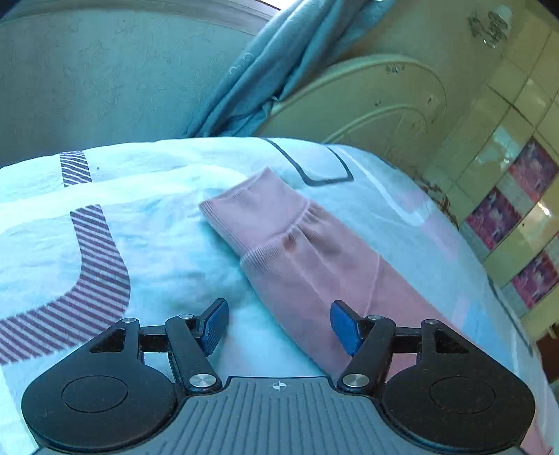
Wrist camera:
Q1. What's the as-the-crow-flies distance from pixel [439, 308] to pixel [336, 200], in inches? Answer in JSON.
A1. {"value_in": 6.1}

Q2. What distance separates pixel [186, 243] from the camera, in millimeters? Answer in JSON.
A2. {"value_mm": 141}

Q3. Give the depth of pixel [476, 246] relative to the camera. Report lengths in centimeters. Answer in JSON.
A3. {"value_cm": 191.1}

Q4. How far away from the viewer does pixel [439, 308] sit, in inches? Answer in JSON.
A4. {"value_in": 9.1}

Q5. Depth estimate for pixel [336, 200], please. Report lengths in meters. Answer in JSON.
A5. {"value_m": 0.250}

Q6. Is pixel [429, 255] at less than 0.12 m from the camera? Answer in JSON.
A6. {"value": false}

